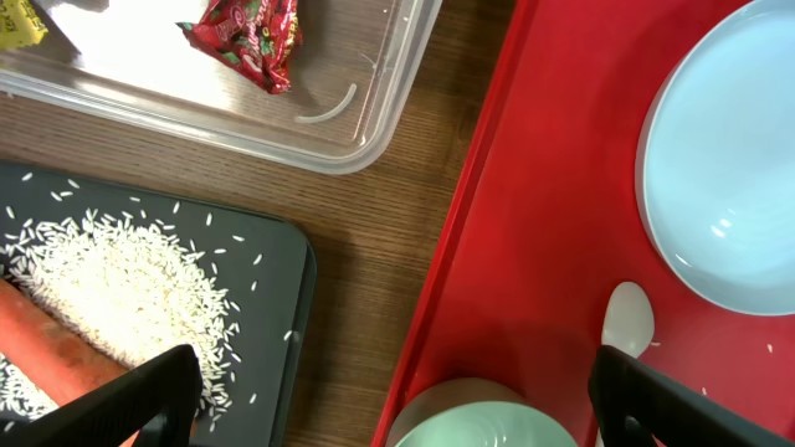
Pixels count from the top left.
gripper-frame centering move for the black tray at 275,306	Left 0.071 m; down 0.074 m.
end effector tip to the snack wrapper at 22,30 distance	0.240 m.
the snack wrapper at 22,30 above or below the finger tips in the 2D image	Above.
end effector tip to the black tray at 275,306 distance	0.157 m.
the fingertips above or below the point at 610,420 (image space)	Above.
